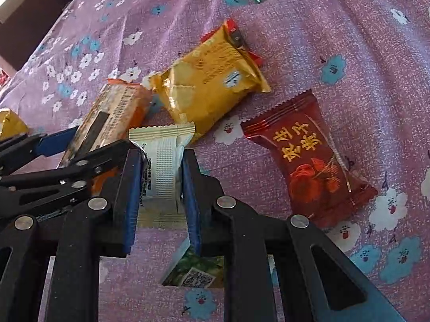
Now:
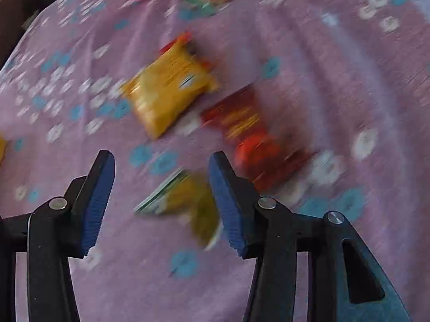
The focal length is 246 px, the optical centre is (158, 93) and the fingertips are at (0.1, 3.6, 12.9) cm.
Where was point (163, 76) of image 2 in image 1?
[201, 71]
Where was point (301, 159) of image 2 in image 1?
[363, 195]
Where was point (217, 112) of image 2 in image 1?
[267, 124]
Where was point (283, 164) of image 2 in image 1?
[342, 201]
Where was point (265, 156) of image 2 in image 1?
[324, 191]
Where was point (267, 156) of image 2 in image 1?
[326, 191]
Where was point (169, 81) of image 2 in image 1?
[209, 78]
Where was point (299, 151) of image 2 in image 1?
[362, 185]
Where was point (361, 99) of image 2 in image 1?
out of view
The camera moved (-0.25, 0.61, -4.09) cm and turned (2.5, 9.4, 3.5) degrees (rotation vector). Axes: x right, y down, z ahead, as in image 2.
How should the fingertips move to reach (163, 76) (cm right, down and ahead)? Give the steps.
In image 1: (201, 71)
Lens distortion: small
Without the rotation = (201, 71) rotated by (-2.5, -9.4, -3.5) degrees = (159, 81)
Parallax in y = 81 - 76 = 5 px, too small to triangulate
Depth by eye ≈ 21.3 cm
Right of the camera = (x - centre x) * depth / focal length = (163 - 158) * 21.3 / 246 = 0.4 cm
Down from the camera = (y - centre y) * depth / focal length = (76 - 93) * 21.3 / 246 = -1.5 cm
Offset = (right, down, depth) - fingertips = (0.4, -1.5, 21.3) - (0.1, 3.6, 12.9) = (0.3, -5.1, 8.4) cm
Between the fingers? no
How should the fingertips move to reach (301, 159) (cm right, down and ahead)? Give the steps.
In image 1: (363, 195)
Lens distortion: too large to triangulate
Depth by eye ≈ 13.6 cm
Right of the camera ≈ 9.3 cm
Down from the camera ≈ 4.2 cm
Offset = (right, down, depth) - fingertips = (9.3, 4.2, 13.6) - (0.1, 3.6, 12.9) = (9.2, 0.6, 0.7) cm
Between the fingers? no
